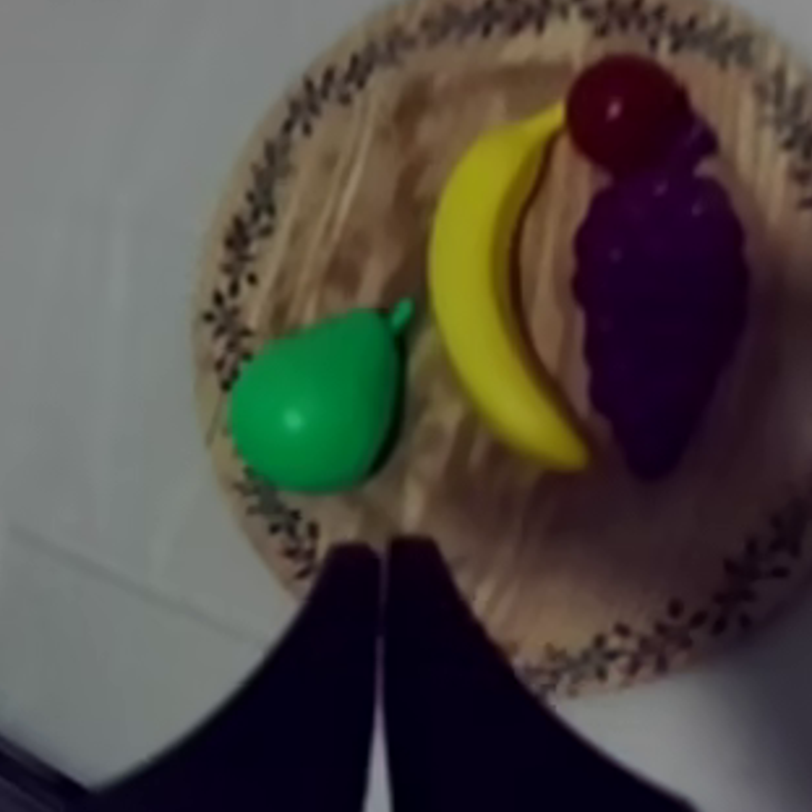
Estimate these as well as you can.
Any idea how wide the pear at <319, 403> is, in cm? about 6.9 centimeters
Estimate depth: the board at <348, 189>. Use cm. about 45.7 centimeters
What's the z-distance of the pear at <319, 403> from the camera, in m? about 0.392 meters
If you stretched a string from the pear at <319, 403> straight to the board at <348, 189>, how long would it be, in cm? about 11.4 centimeters
